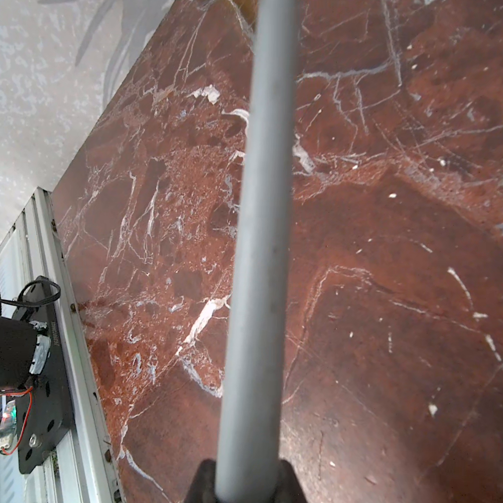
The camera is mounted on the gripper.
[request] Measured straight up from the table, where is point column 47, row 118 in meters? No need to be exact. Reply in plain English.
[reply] It's 0.04 m up.
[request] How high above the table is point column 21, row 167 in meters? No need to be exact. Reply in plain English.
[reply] It's 0.03 m up.
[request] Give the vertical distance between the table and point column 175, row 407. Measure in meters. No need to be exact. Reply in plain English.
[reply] Its height is 0.00 m.
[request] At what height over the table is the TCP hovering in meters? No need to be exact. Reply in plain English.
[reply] I'd estimate 0.08 m.
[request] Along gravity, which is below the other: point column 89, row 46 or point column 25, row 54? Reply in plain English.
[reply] Point column 89, row 46 is lower.
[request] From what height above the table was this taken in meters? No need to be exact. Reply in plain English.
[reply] It's 0.16 m up.
